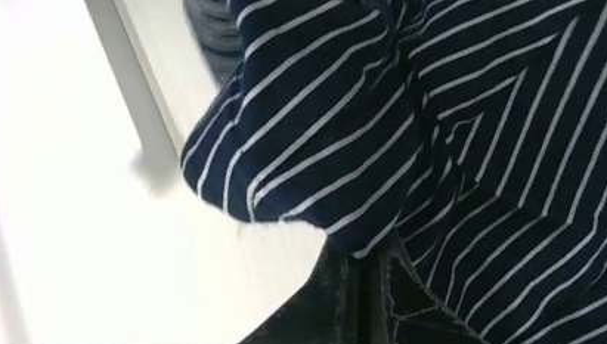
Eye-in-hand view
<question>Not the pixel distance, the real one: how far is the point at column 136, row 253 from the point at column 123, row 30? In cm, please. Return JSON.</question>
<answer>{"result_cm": 11.9}</answer>
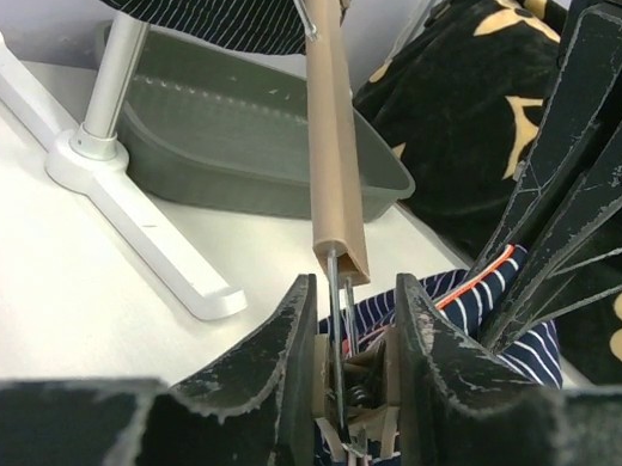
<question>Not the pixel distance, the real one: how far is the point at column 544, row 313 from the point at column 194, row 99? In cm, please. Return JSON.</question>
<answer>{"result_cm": 54.2}</answer>
